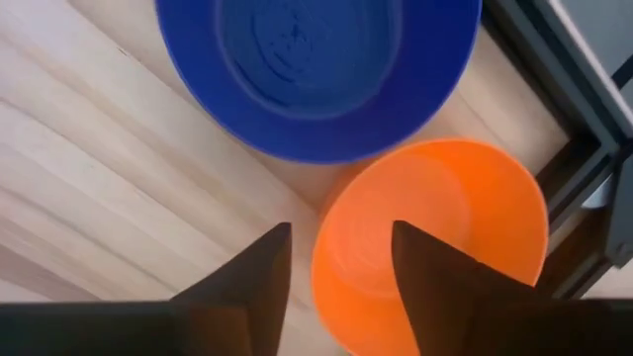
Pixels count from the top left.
Am I, at my fingertips, closer than 0.038 meters to the blue bowl at column 321, row 75? Yes or no?
Answer:
No
Robot self-check: advance 0.2 meters in gripper direction; still short of the orange bowl at column 449, row 186? Yes or no?
Answer:
No
Sideways distance, fingertips to the orange bowl at column 449, row 186?
Answer:
Right by 0.072 meters
